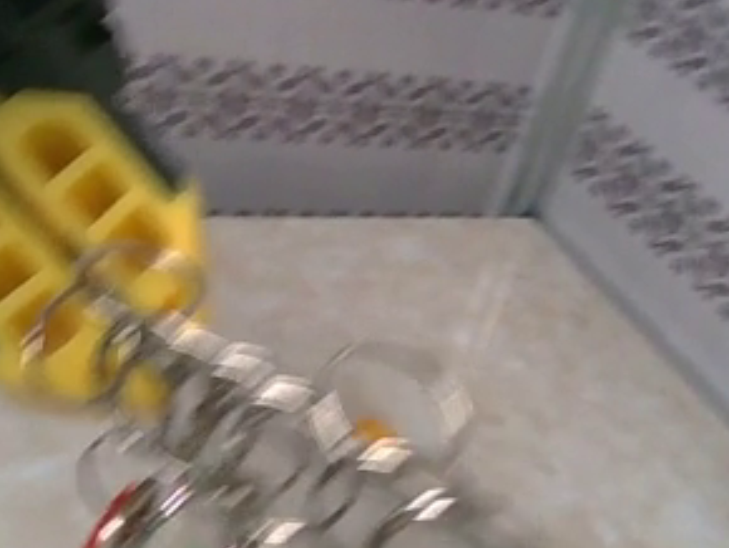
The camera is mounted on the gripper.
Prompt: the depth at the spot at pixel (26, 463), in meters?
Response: It's 0.506 m away.

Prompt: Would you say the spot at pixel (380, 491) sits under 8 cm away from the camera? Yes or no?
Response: No

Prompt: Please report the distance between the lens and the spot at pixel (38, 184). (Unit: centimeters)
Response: The depth is 17.9 cm.

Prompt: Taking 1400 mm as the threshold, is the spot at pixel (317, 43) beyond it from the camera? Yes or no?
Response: No

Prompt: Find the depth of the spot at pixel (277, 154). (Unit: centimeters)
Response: Depth: 83.1 cm.

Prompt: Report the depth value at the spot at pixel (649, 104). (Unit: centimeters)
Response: I'd say 82.9 cm.

